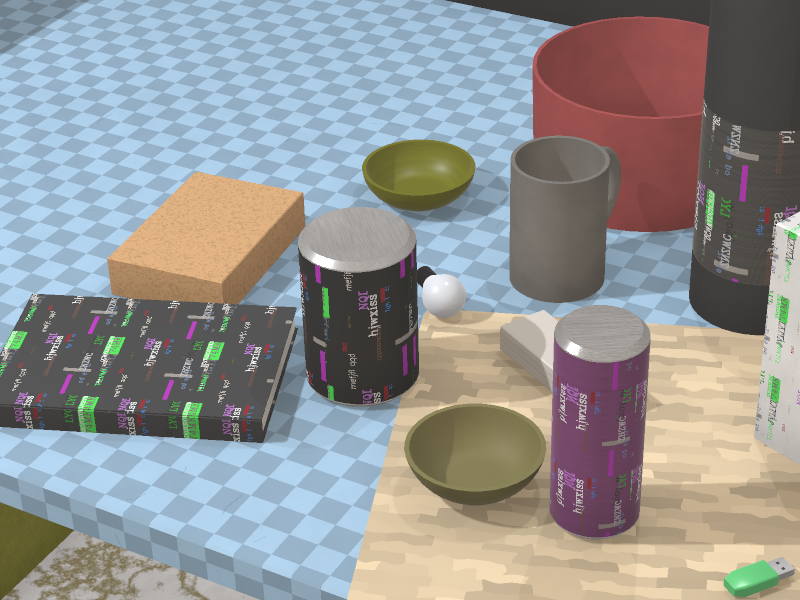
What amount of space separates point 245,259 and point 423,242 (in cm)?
14.2

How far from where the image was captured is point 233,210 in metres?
1.337

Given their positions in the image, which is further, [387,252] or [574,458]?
[387,252]

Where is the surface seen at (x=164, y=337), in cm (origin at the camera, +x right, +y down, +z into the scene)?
(-15.6, 2.5, 122.7)

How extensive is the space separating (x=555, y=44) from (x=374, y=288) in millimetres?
368

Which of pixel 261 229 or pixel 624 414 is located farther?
pixel 261 229

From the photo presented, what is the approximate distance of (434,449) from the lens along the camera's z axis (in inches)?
44.53

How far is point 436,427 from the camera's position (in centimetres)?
113.4

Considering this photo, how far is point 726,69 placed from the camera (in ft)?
3.788

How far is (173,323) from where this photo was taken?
1.240 meters

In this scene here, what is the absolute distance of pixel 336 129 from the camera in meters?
1.502

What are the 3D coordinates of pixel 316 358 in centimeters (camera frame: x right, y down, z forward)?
(-5.3, 3.7, 117.7)

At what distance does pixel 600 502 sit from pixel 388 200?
1.276ft

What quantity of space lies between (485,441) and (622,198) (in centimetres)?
28.3

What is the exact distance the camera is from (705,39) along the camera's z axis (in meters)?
1.430

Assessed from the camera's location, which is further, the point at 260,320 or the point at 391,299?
the point at 260,320

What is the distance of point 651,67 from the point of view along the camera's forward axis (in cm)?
146.3
